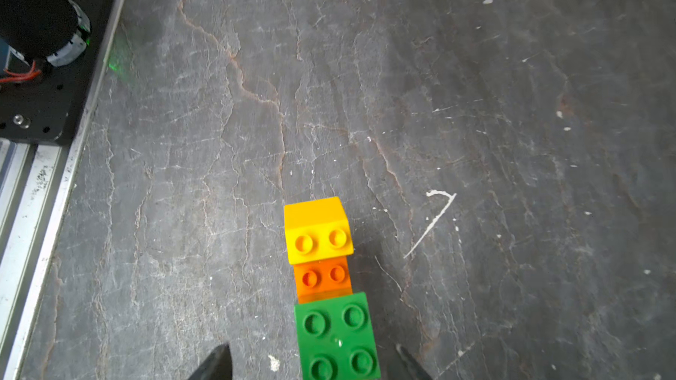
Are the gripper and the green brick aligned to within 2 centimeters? Yep.
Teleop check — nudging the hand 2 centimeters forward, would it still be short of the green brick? Nope.
